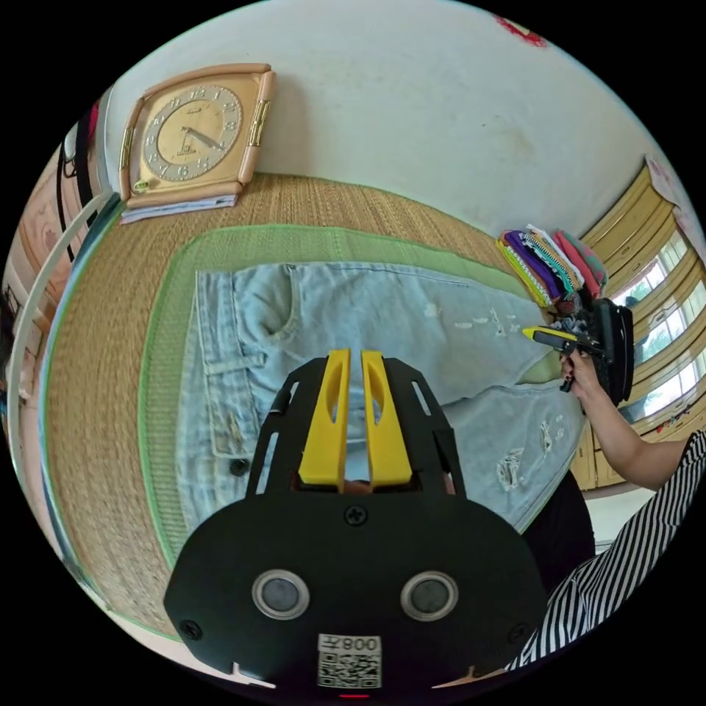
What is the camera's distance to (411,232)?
0.591m

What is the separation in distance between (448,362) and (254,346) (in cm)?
35.9

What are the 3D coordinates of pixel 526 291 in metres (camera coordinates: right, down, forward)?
(0.883, -0.357, 0.832)

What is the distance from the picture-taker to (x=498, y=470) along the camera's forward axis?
345 millimetres

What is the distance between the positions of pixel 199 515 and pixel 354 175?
989mm

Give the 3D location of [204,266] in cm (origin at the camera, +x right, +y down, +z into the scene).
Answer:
(-29.4, -17.9, 30.9)

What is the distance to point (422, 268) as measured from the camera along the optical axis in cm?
49.7

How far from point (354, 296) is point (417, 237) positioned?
39.8 cm

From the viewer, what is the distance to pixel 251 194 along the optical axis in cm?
43.2

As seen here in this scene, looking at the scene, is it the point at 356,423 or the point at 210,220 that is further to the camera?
the point at 210,220

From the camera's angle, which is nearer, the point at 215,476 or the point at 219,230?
the point at 215,476

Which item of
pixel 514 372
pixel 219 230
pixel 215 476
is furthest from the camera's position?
pixel 514 372

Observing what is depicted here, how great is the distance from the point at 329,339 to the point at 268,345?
95 mm

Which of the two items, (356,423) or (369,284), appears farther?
(369,284)

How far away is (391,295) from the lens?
0.417 m

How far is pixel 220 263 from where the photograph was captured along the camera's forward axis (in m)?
0.324

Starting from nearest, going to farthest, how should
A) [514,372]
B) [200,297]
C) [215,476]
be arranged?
[215,476] < [200,297] < [514,372]

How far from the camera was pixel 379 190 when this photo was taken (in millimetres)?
657

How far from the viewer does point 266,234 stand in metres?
0.387

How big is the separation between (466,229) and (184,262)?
111.1cm

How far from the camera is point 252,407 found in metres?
0.249

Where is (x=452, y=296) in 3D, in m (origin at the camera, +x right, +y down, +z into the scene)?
(0.252, -0.168, 0.502)

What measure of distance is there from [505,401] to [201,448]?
23.79 inches
